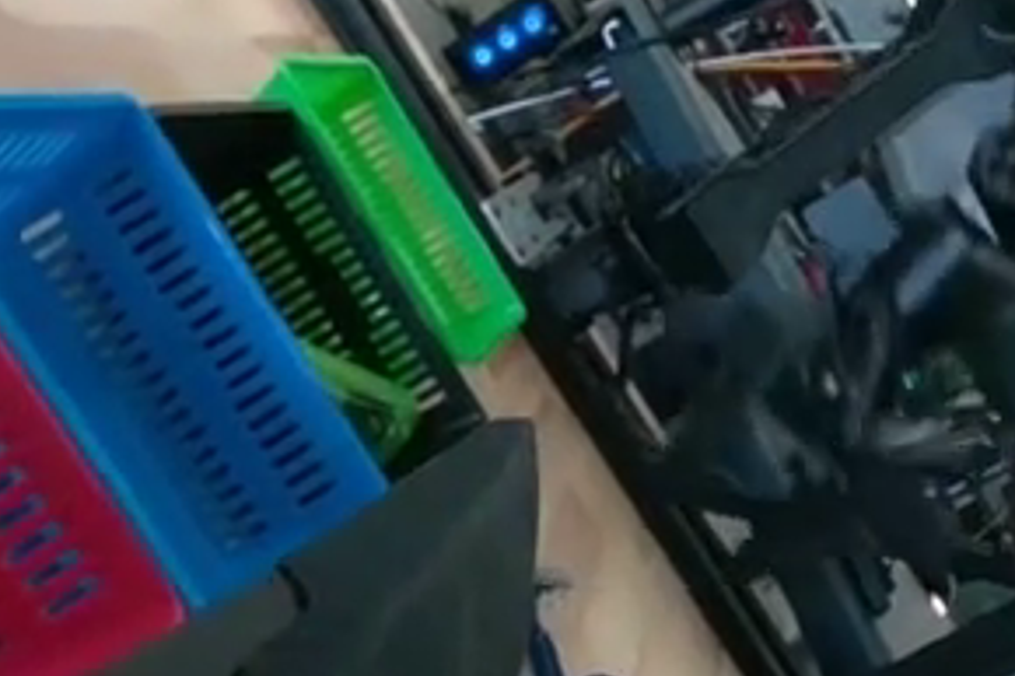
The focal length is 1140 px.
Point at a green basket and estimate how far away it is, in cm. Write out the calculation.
Position in the image: (390, 159)
Opposite edges: (301, 57), (506, 337)
Apparent size = √((506 − 301)² + (337 − 57)²) = 347 px
Actual size ≈ 17.1 cm
Distance = focal length × actual size / apparent size = 1140 × 17.1 / 347 = 56.2 cm
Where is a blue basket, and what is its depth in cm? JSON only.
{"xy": [54, 194], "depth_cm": 36.7}
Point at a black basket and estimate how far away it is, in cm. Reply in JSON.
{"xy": [341, 299], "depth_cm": 49.9}
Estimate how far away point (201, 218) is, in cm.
37.2
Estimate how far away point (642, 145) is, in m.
1.235
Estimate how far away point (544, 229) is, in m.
0.902
